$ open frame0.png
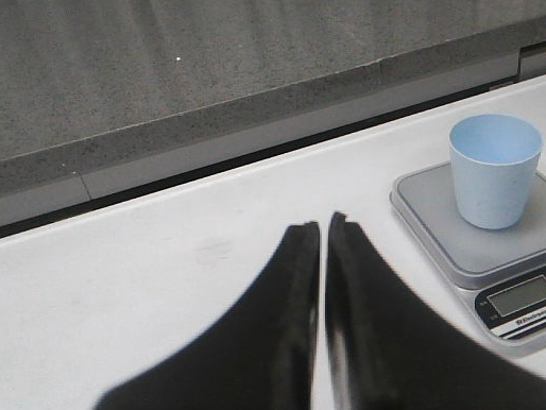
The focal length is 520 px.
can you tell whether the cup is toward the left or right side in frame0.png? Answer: right
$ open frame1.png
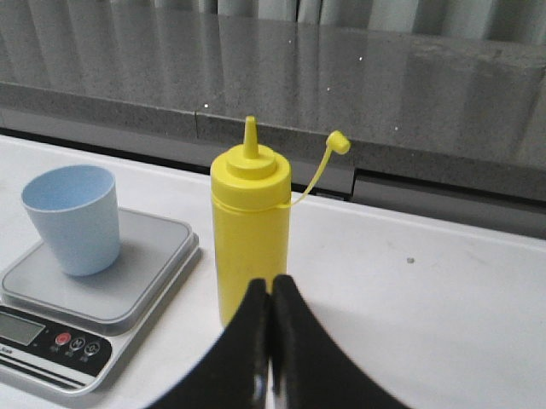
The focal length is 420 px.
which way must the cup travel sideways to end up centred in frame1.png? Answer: right
